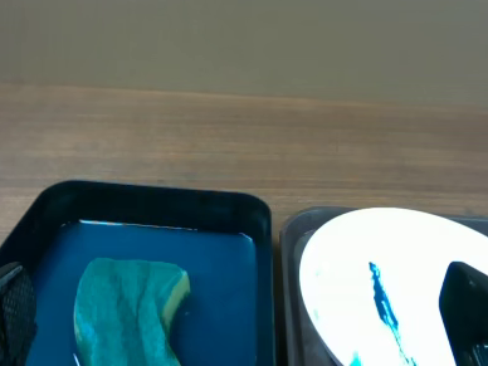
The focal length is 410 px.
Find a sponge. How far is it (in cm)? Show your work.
Pixel: (132, 292)
Edge pixels: (74, 311), (175, 311)
Size in pixels = 175 - 74 = 101 px
Real size ≈ 6.1 cm
Distance from the camera = focal length × real size / size in pixels = 410 × 6.1 / 101 = 24.8 cm
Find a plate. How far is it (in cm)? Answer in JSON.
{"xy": [379, 254], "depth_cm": 33.9}
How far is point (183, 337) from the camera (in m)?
0.268
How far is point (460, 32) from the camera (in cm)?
57.3
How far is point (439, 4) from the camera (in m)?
0.554
